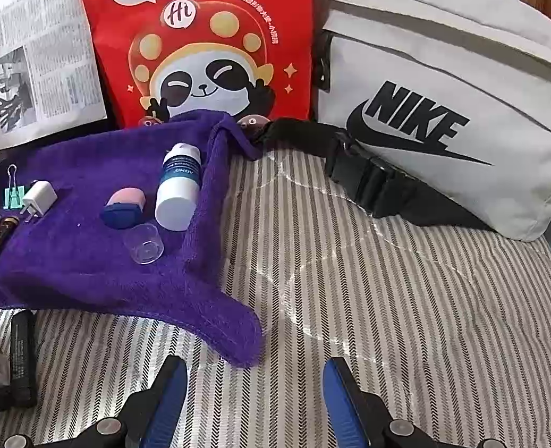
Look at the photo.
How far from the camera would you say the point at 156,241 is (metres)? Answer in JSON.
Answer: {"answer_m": 0.249}
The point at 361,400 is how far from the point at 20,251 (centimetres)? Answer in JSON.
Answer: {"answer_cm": 32.3}
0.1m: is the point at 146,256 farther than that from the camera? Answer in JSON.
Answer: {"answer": true}
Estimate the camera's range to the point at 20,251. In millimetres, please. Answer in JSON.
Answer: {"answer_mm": 250}
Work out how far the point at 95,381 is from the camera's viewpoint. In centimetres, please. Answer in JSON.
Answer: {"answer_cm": 16.8}
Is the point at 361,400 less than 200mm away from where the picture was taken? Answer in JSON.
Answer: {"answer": true}
